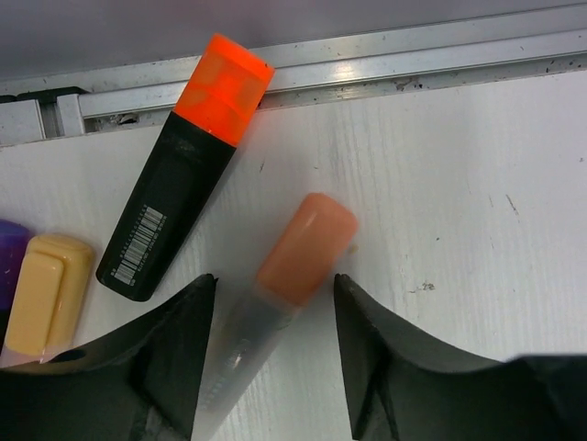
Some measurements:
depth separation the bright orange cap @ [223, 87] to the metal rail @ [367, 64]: 29 millimetres
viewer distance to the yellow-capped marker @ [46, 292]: 134 millimetres
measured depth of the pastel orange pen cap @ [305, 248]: 144 millimetres
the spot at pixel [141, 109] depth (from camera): 159 millimetres
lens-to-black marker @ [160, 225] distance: 135 millimetres
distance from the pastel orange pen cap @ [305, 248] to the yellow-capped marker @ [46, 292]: 100 millimetres
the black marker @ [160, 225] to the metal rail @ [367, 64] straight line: 111 millimetres
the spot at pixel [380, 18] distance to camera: 166 millimetres
